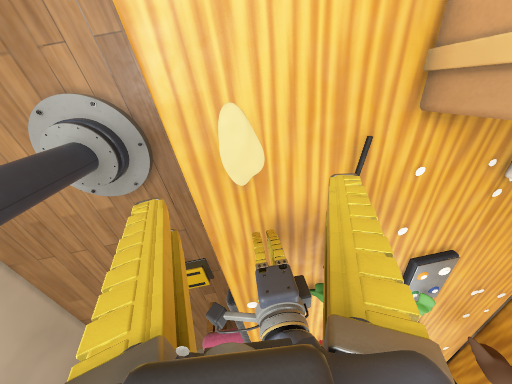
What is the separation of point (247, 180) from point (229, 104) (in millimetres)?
136

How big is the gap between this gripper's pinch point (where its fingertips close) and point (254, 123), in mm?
209

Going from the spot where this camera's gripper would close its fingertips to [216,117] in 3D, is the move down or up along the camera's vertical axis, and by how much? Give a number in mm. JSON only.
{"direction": "up", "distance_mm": 136}

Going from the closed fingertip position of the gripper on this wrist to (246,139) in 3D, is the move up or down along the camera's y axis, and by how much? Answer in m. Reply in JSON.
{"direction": "up", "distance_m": 0.105}

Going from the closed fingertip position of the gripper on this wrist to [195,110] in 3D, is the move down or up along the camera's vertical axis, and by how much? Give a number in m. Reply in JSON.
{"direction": "up", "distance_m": 0.144}

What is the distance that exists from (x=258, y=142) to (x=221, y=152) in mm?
68

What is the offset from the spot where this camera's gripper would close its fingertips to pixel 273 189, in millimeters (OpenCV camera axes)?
(42, -19, 231)

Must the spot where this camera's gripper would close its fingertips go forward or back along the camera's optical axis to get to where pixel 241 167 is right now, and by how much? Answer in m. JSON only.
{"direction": "forward", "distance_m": 0.192}

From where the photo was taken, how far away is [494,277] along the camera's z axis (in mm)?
672

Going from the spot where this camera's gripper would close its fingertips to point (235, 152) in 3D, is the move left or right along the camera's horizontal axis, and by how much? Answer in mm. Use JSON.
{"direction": "left", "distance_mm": 31}

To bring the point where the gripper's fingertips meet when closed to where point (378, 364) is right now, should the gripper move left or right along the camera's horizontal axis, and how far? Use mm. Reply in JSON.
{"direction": "right", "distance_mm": 32}

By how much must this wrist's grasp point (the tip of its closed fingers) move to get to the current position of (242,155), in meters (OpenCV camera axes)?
(-0.019, -0.080, 0.181)

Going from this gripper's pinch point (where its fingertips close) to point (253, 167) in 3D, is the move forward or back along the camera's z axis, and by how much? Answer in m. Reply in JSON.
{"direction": "forward", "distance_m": 0.197}

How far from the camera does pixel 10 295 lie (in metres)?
1.28

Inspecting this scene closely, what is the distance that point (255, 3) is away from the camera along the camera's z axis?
23.6 cm

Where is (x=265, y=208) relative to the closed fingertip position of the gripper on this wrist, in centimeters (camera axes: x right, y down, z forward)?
(2.6, 2.3, 25.3)

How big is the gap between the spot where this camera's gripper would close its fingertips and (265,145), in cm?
20.9

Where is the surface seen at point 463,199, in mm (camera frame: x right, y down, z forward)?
(522, 19, 455)

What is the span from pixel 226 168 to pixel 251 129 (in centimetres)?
8.3

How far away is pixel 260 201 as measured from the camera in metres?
0.39
